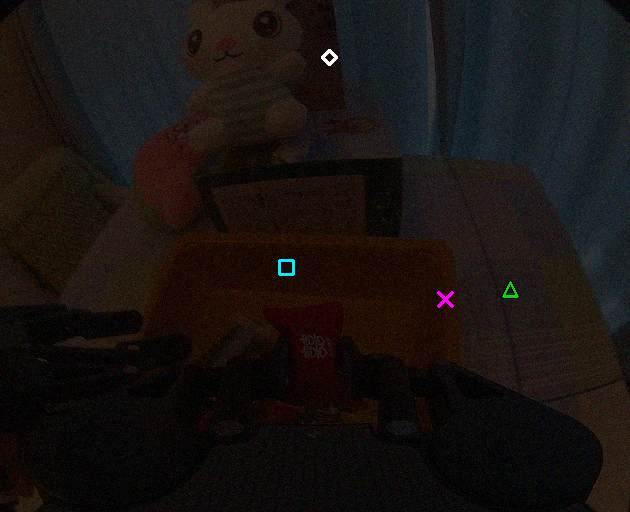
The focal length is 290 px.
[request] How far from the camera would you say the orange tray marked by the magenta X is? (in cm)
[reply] It's 20.7 cm away.
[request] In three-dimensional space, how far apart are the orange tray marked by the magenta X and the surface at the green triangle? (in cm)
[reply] It comes to 13.9 cm.
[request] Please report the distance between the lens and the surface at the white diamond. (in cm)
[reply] Looks like 26.7 cm.
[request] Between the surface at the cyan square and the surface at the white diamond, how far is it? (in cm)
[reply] Roughly 24.2 cm.
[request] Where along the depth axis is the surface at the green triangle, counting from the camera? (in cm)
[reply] Somewhere near 27.7 cm.
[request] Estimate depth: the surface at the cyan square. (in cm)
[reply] That's 28.0 cm.
